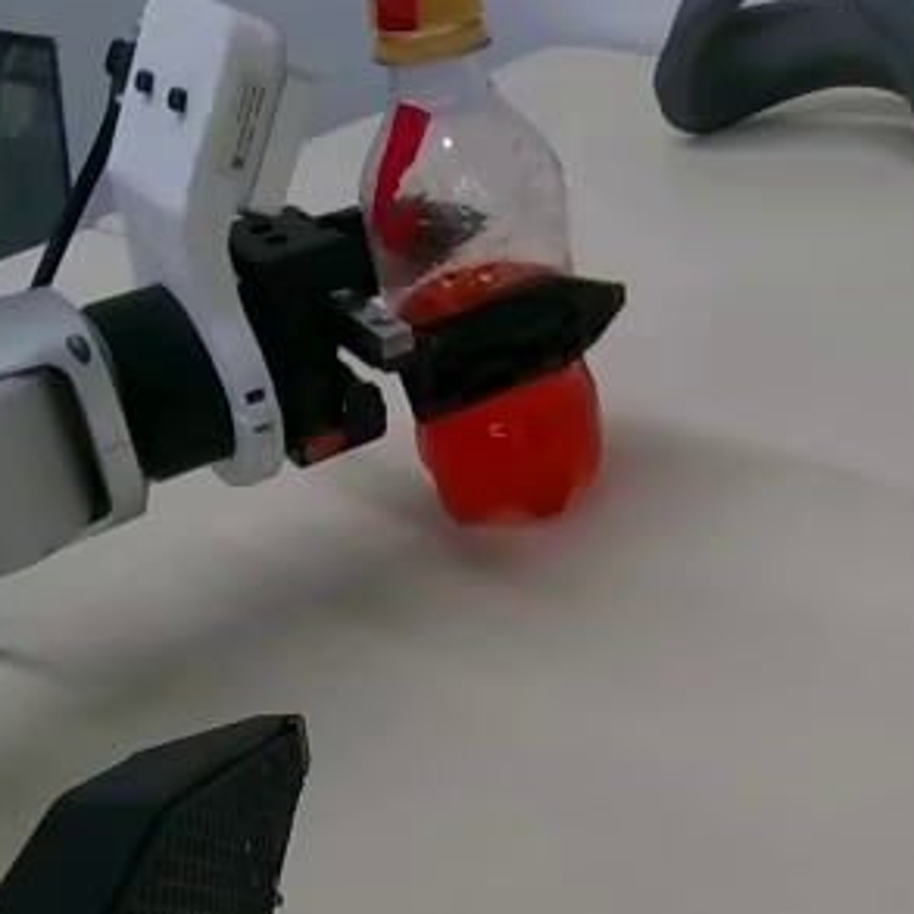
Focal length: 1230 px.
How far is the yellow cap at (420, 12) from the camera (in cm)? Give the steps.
Real span ≈ 2.7 cm
Edge pixels: (372, 20), (477, 3)
Apparent span = √((477 − 372)² + (20 − 3)²) = 106 px
Distance = focal length × real span ÷ apparent span = 1230 × 2.7 ÷ 106 = 31.3 cm
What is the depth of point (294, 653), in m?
0.349
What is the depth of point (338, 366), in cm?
32.9
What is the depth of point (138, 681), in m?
0.347
